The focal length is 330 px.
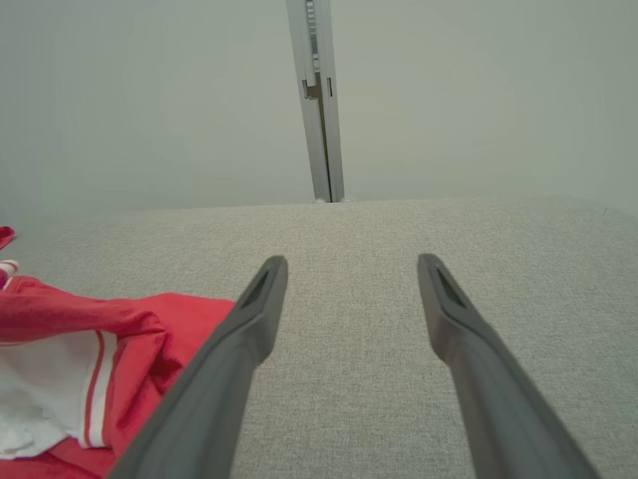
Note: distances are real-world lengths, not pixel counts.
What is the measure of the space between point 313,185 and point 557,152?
0.53 metres

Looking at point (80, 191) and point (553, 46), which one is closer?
point (553, 46)

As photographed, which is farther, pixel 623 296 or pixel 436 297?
pixel 623 296

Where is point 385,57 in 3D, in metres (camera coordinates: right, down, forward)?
(0.127, -0.347, 0.615)

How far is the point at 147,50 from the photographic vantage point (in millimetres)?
674

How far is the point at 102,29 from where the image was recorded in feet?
2.17

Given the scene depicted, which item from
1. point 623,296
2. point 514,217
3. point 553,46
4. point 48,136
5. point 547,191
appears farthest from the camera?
point 48,136

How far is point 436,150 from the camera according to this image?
0.69 m

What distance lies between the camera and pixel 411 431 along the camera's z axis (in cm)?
19.3

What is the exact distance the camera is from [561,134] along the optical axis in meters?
0.63

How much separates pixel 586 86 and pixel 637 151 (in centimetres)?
18.7

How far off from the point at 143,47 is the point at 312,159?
40.3cm

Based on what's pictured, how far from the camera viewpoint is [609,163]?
2.101 ft

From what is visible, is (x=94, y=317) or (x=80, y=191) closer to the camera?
(x=94, y=317)

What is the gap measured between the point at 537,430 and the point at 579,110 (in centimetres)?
77.8

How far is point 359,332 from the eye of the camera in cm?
25.7

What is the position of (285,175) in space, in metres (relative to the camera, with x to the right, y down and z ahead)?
(-0.077, -0.149, 0.778)

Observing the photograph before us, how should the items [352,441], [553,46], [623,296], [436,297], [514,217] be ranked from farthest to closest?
[553,46]
[514,217]
[623,296]
[352,441]
[436,297]

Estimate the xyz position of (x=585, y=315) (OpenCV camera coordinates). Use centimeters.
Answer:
(21.1, 6.0, 24.4)

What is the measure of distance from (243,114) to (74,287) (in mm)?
492

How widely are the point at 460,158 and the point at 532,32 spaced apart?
9.87 inches

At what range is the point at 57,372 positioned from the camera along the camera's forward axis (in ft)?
0.68

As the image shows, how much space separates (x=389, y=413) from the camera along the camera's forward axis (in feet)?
0.67
